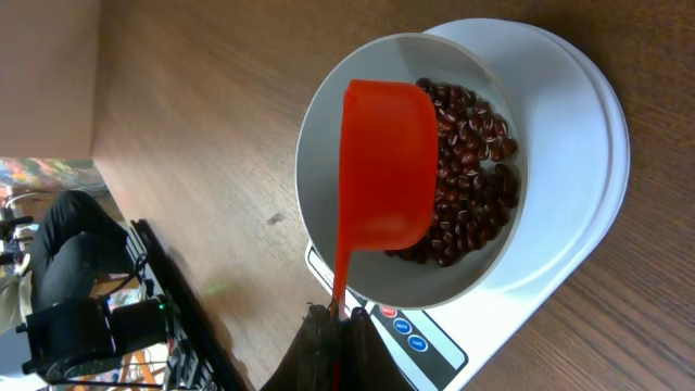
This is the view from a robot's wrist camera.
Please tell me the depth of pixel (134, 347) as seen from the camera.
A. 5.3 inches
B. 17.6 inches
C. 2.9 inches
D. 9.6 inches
B
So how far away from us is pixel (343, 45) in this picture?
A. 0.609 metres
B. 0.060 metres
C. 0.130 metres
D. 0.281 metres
D
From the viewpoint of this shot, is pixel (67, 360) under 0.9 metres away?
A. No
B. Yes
B
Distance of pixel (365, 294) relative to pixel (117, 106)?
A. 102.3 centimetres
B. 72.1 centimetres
B
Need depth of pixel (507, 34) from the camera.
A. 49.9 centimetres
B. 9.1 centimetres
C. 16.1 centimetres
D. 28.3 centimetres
C
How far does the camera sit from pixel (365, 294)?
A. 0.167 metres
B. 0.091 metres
A
